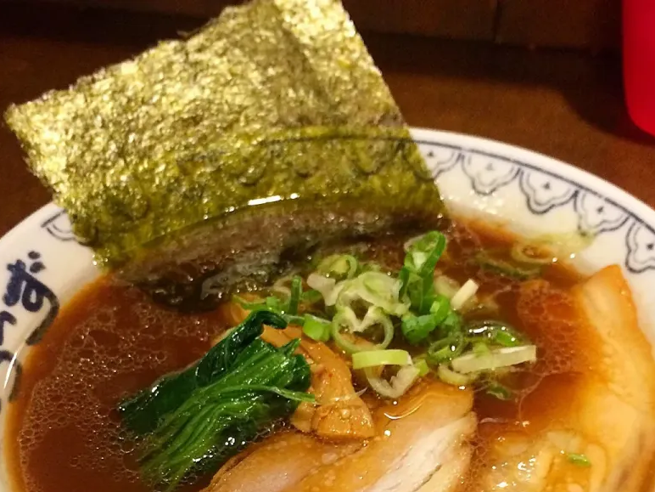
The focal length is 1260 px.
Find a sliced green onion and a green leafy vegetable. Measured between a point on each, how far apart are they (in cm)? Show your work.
Sliced green onion: pixel (494, 359), depth ≈ 34.1 cm
Green leafy vegetable: pixel (216, 403), depth ≈ 32.1 cm
Difference across the image ≈ 7.4 cm
Depth difference = 34.1 - 32.1 = 2.0 cm
Total distance = √(difference across the image² + depth difference²) = √(7.4² + 2.0²) = 7.7 cm
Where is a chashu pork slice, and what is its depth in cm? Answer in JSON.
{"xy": [549, 475], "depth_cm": 31.3}
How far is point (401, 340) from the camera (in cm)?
34.7
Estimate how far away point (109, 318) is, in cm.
36.1
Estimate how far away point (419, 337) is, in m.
0.344
